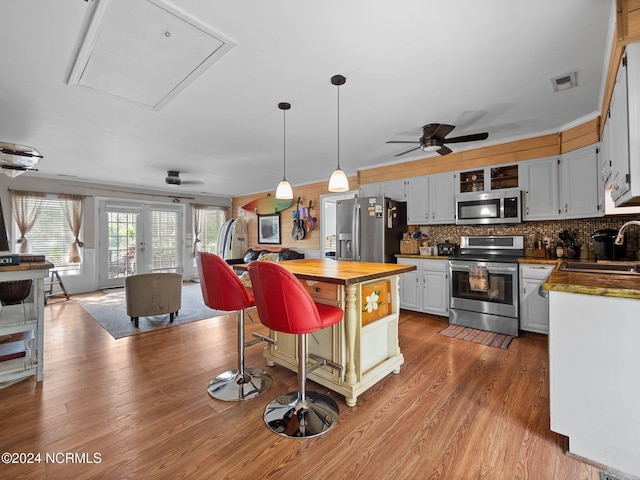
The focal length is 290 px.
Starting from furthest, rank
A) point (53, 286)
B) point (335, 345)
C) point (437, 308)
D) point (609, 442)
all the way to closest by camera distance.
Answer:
point (53, 286)
point (437, 308)
point (335, 345)
point (609, 442)

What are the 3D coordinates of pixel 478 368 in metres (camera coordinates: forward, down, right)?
(2.63, 1.15, 1.42)

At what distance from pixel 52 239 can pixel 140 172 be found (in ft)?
7.67

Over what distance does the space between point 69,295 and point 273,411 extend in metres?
6.06

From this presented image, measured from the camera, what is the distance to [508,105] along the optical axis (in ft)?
9.50

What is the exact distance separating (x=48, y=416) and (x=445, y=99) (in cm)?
399

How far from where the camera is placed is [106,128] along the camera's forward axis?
11.1 ft

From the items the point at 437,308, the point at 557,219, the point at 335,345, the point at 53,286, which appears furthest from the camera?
the point at 53,286

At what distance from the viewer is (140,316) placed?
3.86 metres

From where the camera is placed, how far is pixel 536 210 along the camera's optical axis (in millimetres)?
3613

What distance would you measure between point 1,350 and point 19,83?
8.65ft

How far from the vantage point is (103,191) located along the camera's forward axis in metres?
6.56

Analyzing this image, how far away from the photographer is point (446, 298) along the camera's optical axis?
159 inches

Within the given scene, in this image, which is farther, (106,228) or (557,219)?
(106,228)

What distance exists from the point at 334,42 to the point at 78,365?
3503 millimetres

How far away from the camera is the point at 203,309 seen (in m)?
4.72

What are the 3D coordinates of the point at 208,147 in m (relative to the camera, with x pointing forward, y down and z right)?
(4.18, -1.32, -1.59)

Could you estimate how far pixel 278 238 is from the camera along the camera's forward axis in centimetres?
756

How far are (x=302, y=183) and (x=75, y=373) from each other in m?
5.25

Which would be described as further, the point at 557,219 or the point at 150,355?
the point at 557,219

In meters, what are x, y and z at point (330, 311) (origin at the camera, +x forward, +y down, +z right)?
(1.95, 0.48, 0.07)

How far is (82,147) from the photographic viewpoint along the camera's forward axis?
4121mm

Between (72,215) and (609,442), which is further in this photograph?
(72,215)
